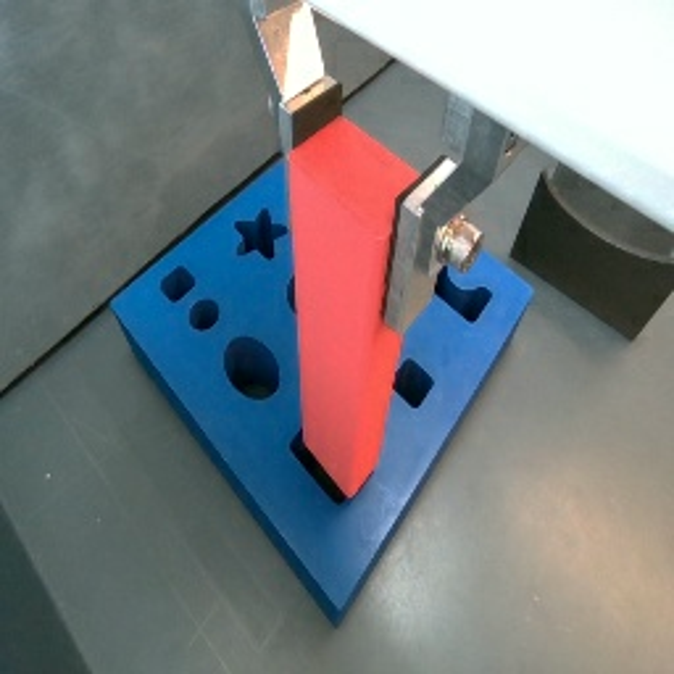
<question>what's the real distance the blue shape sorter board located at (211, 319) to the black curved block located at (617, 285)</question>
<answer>~33.7 cm</answer>
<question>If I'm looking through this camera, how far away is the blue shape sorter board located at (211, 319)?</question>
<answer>About 32.4 cm from the camera.</answer>
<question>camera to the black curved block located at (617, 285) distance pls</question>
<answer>About 34.5 cm from the camera.</answer>
